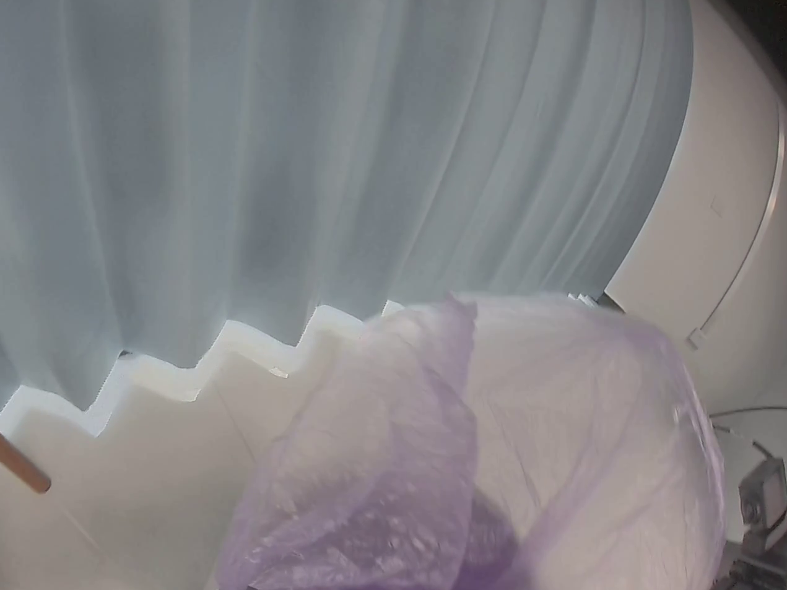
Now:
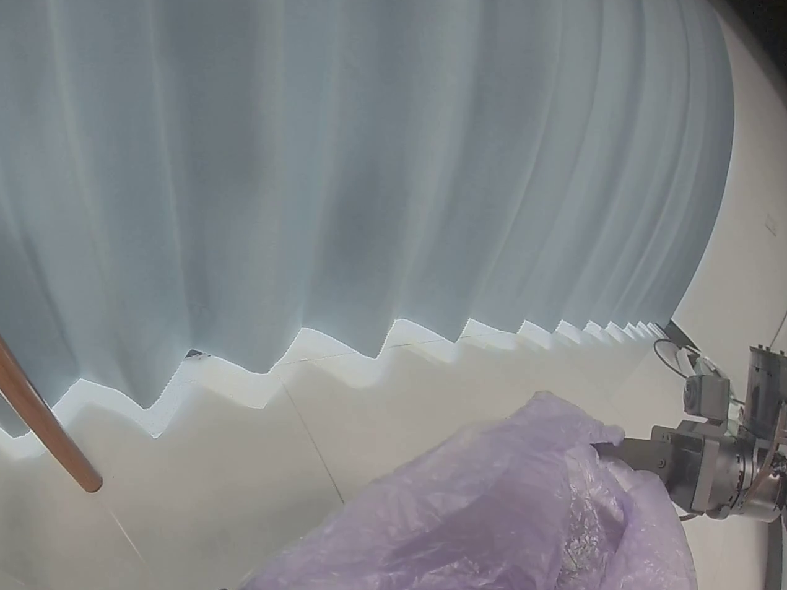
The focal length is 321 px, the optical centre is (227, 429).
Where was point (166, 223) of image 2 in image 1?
[88, 238]
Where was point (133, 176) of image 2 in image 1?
[53, 200]
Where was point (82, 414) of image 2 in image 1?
[25, 419]
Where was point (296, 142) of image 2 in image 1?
[207, 154]
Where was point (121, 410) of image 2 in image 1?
[62, 413]
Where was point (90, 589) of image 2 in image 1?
[52, 580]
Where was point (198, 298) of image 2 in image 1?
[125, 303]
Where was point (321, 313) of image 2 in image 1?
[243, 307]
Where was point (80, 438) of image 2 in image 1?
[26, 444]
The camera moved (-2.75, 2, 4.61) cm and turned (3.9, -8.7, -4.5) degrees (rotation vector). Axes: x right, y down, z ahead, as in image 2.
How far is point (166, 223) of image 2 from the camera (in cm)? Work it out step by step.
Same point in image 1: (88, 238)
Lens distortion: too large to triangulate
Depth by eye ≈ 34.2 cm
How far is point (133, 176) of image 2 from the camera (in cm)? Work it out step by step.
Same point in image 1: (53, 200)
Lens distortion: too large to triangulate
Depth by eye ≈ 26.9 cm
